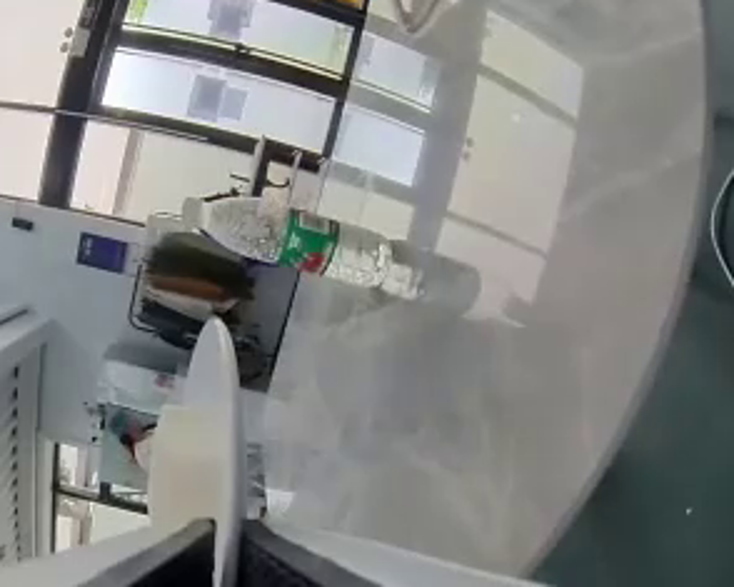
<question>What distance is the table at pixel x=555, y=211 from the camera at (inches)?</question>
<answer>10.1 in</answer>
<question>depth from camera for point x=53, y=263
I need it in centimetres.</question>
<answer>274.0 cm</answer>
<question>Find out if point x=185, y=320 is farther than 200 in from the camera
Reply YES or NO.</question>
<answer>NO</answer>
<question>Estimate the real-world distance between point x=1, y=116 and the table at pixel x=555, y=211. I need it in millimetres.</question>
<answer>4759 mm</answer>
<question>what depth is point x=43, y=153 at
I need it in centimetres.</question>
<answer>278.9 cm</answer>
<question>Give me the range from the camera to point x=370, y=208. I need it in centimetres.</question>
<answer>55.3 cm</answer>
